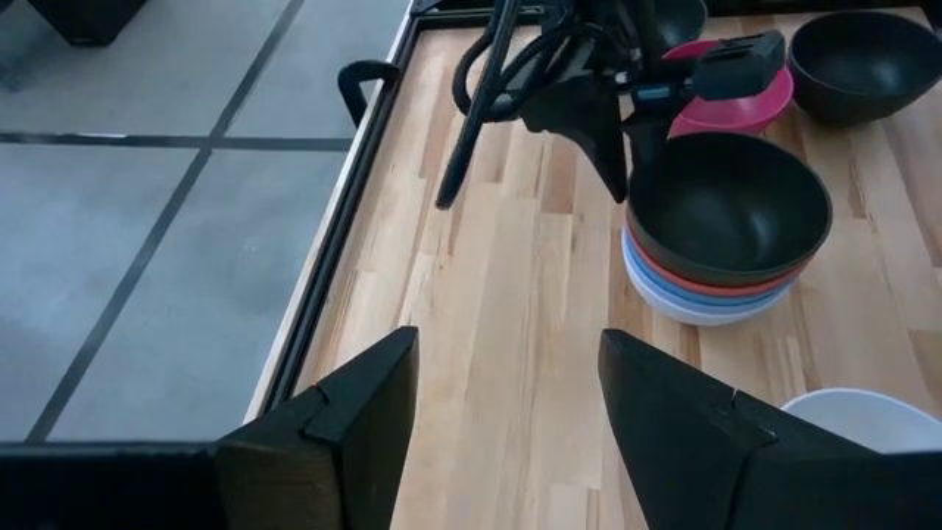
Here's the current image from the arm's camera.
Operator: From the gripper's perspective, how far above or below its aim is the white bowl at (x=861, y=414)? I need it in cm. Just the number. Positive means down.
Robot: 17.0
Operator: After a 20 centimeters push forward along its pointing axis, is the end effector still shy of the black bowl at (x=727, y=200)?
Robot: yes
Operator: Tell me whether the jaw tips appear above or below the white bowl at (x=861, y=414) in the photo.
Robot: above
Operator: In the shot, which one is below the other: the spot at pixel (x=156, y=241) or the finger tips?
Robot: the finger tips
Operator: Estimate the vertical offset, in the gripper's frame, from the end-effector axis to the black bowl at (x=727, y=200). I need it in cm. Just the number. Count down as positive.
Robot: 3.7
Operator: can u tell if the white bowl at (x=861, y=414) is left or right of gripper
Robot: right
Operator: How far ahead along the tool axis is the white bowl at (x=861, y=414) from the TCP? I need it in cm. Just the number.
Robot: 20.3
